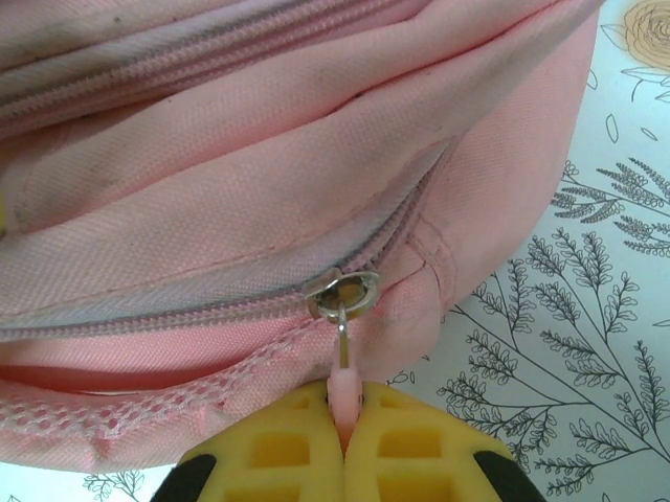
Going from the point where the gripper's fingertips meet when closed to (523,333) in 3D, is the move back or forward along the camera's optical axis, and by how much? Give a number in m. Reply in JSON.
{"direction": "forward", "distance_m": 0.047}

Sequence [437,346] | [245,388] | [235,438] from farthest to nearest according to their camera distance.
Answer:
[437,346]
[245,388]
[235,438]

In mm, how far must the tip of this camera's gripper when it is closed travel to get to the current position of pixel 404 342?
26

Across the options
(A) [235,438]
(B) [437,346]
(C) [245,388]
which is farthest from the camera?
(B) [437,346]

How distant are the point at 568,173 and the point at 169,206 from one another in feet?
0.481

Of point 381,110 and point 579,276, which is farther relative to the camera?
point 579,276

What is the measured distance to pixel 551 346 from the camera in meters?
0.138

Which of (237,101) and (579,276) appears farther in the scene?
(579,276)

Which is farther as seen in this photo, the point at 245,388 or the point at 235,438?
the point at 245,388

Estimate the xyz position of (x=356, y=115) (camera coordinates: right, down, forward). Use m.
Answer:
(0.004, -0.029, 0.086)

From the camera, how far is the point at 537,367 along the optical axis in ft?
0.448

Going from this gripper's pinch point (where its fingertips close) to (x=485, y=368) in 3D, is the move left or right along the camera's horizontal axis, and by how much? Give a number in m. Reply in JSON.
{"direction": "right", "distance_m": 0.049}

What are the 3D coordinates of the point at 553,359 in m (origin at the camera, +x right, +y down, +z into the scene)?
(0.073, 0.037, 0.137)

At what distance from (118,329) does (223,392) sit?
0.027 metres

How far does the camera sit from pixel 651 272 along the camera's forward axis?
0.143m

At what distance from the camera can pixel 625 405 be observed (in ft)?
0.430

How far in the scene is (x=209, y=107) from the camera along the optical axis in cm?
8.5

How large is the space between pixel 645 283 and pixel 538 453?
0.115 metres

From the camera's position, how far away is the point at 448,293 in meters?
0.120

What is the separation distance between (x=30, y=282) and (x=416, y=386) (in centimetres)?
11.1

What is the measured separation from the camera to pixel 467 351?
0.140 meters

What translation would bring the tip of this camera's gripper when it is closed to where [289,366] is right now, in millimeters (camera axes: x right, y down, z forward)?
(-12, -9, 0)

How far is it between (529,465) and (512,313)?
9.2 cm

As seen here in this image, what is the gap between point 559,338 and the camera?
0.456 ft

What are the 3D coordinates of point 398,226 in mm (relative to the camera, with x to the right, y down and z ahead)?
(15, -6, 102)

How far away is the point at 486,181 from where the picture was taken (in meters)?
0.114

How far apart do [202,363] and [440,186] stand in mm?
75
